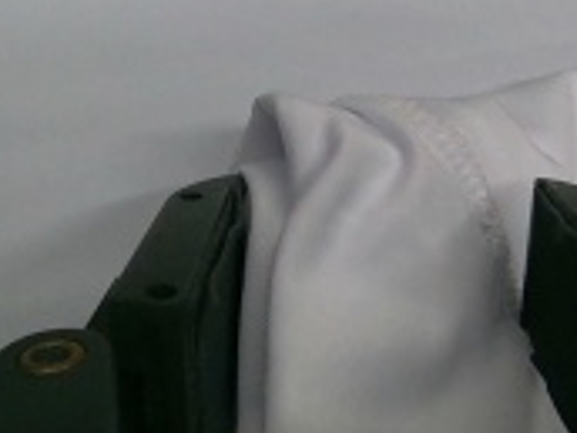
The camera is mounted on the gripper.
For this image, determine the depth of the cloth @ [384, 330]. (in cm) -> Approximately 9.1 cm.
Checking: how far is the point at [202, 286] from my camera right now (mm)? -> Its depth is about 79 mm.
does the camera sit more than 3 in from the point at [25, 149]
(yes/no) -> yes
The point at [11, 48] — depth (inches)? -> About 4.5 in from the camera.
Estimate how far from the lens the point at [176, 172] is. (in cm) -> It's 11.1 cm away.
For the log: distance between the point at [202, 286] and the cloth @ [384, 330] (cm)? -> Somewhere around 2.5 cm.
